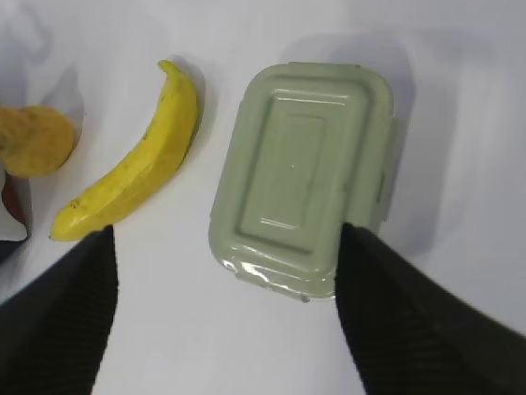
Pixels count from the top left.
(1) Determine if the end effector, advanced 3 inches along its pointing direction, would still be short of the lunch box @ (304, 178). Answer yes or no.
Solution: yes
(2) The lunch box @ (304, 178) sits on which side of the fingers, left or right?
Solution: right
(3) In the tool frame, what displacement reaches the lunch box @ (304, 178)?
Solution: right: 2.0 inches / down: 2.0 inches / forward: 5.8 inches
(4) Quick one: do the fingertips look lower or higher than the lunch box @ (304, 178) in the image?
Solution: lower
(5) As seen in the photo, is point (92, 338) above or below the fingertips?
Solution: below
